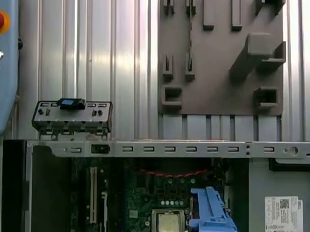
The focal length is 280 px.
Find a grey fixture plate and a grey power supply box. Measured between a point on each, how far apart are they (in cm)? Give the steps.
Grey fixture plate: pixel (217, 55), depth ≈ 45.7 cm
Grey power supply box: pixel (284, 209), depth ≈ 30.7 cm
Difference across the image ≈ 22.2 cm
Depth difference = 45.7 − 30.7 = 15.0 cm
Total distance = √(difference across the image² + depth difference²) = √(22.2² + 15.0²) = 26.8 cm
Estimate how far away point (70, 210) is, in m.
0.43
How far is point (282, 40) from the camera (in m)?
0.47
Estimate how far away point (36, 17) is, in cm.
45.8
